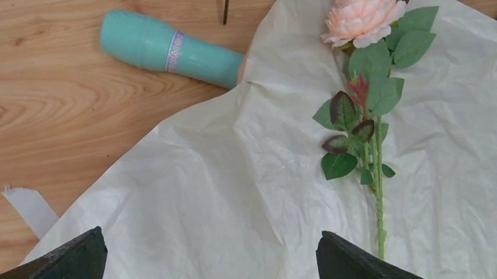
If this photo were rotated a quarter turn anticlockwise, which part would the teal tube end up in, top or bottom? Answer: Bottom.
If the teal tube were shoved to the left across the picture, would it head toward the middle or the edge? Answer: The edge.
